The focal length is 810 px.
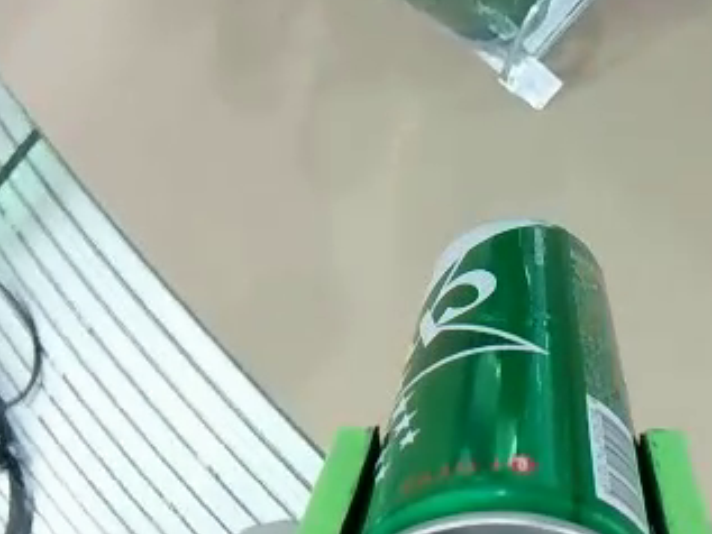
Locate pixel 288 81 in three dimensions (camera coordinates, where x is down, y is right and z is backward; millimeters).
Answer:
(-100, -38, -434)

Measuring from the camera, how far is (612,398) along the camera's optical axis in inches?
5.40

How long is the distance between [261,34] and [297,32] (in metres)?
0.02

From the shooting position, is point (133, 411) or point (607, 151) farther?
point (133, 411)

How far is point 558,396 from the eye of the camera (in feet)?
0.41

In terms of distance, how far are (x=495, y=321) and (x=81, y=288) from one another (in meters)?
0.60

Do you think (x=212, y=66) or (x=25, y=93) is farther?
(x=25, y=93)

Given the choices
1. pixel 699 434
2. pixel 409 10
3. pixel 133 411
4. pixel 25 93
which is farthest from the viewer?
pixel 133 411

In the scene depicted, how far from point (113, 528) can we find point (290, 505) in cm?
20.3

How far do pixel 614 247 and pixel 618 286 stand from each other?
0.02 metres

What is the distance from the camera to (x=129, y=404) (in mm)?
677

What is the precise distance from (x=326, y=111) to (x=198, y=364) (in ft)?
0.96

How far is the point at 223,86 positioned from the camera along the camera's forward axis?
45.2cm

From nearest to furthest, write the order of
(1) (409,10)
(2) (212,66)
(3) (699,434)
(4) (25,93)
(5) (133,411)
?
1. (3) (699,434)
2. (1) (409,10)
3. (2) (212,66)
4. (4) (25,93)
5. (5) (133,411)

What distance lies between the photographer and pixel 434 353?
0.15 m

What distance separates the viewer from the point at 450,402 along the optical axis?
4.94 inches

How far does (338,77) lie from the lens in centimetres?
42.1

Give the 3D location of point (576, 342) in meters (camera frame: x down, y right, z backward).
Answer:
(0.014, 0.041, -0.146)

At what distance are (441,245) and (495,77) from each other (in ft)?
0.29

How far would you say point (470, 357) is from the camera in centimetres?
13.8

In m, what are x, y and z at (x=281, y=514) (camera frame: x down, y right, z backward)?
(0.196, -0.063, -0.622)

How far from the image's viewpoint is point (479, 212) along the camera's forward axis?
39.5cm
